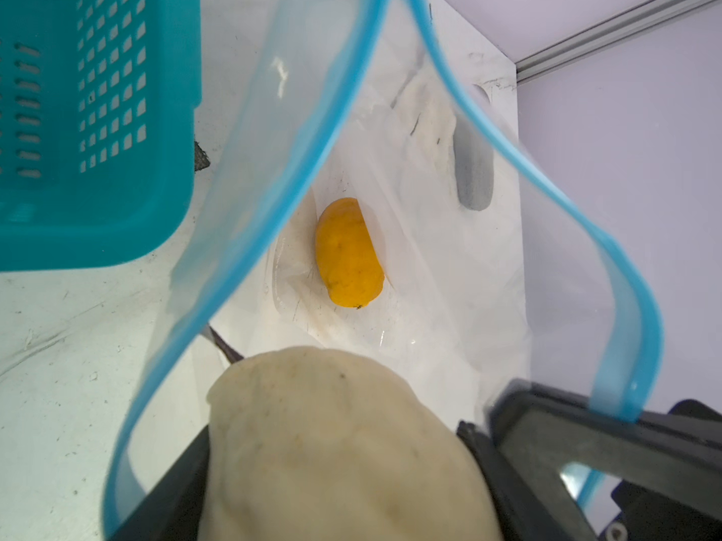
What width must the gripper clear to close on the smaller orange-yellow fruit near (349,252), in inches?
1.9 in
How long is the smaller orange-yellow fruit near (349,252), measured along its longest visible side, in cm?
8.3 cm
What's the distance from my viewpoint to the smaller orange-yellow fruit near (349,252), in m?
0.267 m
